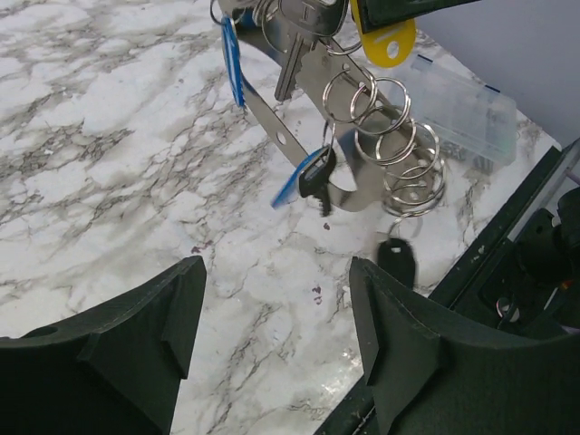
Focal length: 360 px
[request] Depth to the surface at [271, 271], please. Tell me briefly.
[reply] Roughly 383 mm.
[request] How far into the scene is the surface at [344, 411], counting from the camera? Tell me briefly.
[reply] Approximately 338 mm.
[request] Between the surface at [561, 283] and the surface at [511, 116], how far is it? Tell me briefly.
[reply] About 262 mm apart.
[request] Need depth of the surface at [119, 158] from the camera. Tell me briefly.
[reply] 402 mm.
[request] How far are the surface at [271, 271] and the surface at [344, 411] from each other? Tell me briefly.
[reply] 155 mm or so.
[request] In terms of distance to the camera, which is greater: the surface at [511, 116] or the surface at [371, 364]? Answer in a sentence.
[reply] It's the surface at [511, 116].
[request] Estimate how far from the lens the surface at [561, 283] is. Tell me briefly.
[reply] 429 mm.
